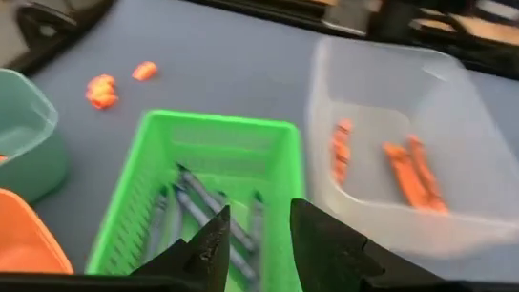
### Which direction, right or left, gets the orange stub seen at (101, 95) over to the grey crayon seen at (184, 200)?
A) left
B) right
B

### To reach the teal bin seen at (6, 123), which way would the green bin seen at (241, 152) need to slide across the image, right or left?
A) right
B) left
B

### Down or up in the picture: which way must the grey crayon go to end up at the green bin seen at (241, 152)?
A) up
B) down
A

